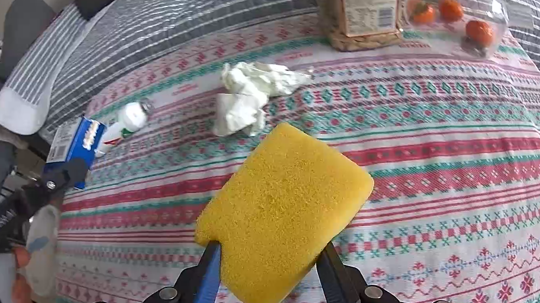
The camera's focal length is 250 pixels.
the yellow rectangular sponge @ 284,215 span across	6 centimeters
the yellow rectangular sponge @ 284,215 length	8 centimeters
